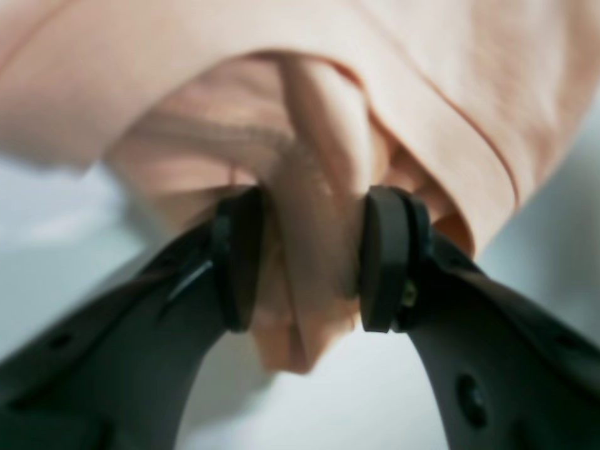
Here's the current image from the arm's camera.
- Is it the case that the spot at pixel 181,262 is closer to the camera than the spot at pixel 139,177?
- yes
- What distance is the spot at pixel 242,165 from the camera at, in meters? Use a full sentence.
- From where the picture was taken, the spot at pixel 242,165 is about 0.109 meters away.
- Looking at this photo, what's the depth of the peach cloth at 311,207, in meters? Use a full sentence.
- Looking through the camera, the peach cloth at 311,207 is about 0.105 meters away.
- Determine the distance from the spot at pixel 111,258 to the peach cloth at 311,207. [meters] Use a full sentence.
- The peach cloth at 311,207 lies at a distance from the spot at pixel 111,258 of about 0.063 meters.
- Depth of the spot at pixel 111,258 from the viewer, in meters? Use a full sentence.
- Along the camera's viewing axis, the spot at pixel 111,258 is 0.107 meters out.
